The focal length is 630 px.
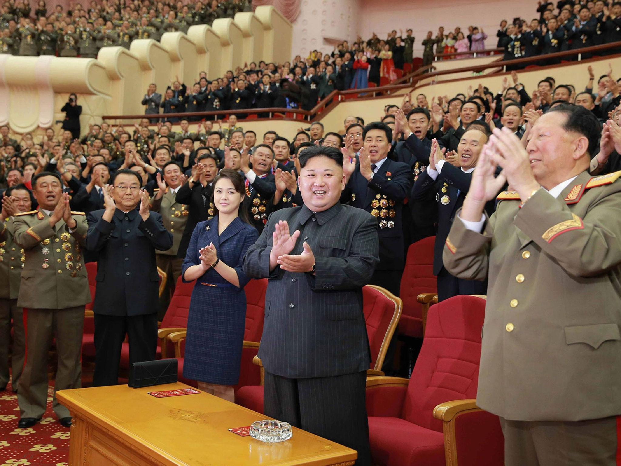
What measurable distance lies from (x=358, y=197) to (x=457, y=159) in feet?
2.24

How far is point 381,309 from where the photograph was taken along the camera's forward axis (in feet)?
9.41

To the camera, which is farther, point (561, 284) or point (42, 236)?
point (42, 236)

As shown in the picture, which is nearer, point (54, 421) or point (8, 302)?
point (54, 421)

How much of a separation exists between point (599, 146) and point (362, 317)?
7.21ft

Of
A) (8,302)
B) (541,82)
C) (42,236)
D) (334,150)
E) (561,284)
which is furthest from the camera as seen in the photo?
(541,82)

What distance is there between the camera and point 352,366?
1.99 m

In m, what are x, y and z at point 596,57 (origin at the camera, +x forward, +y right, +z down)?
(7.68, 3.51, -2.15)

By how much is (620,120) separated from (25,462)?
10.6 feet

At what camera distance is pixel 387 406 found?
2.58 metres

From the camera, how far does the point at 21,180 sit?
6090 mm

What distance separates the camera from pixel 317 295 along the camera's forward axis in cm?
198

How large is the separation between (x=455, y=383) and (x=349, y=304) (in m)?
0.70

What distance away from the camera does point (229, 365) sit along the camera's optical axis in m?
2.82

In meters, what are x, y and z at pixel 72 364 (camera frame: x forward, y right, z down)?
(3.33, -1.27, 0.70)

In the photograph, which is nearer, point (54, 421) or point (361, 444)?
point (361, 444)

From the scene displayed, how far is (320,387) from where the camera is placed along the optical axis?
1.96 metres

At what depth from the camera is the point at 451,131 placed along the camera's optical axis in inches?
186

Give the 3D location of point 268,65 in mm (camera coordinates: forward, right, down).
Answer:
(12172, -822, -3260)

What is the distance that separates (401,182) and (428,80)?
26.8 ft

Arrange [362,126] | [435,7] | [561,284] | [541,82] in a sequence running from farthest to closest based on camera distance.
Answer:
1. [435,7]
2. [541,82]
3. [362,126]
4. [561,284]

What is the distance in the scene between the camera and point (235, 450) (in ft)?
5.47

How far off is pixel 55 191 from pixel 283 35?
43.1 ft
